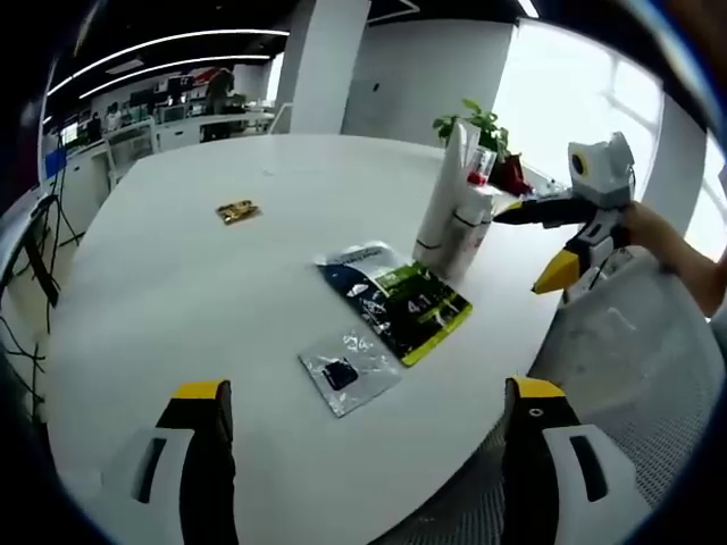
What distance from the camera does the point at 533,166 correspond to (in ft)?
5.954

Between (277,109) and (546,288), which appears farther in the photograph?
(277,109)

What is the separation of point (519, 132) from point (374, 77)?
2.122 m

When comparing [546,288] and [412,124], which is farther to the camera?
[412,124]

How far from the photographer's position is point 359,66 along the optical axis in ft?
8.574

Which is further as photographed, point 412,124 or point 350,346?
point 412,124

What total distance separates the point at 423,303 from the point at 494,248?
25.4cm

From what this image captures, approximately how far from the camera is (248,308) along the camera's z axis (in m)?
0.205

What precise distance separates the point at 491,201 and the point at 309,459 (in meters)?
0.306

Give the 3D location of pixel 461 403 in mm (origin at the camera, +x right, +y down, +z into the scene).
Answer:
(78, 111, 171)

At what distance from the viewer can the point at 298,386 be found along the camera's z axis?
161 millimetres

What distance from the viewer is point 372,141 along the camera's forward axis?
109.2 centimetres

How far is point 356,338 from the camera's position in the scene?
0.207m

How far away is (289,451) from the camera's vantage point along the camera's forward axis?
0.121 meters

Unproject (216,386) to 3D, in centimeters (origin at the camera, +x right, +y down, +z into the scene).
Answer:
(-6.8, 5.1, 8.2)

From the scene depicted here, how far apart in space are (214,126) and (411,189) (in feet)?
11.461

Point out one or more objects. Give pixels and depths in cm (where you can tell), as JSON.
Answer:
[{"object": "small clear packet", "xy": [349, 374]}, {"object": "white mesh chair", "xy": [636, 375]}, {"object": "sachet", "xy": [400, 301], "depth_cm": 25.0}, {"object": "gold wrapper", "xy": [237, 210], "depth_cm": 33.7}, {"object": "potted plant", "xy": [477, 127], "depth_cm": 21.8}]

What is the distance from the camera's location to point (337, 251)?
11.82 inches
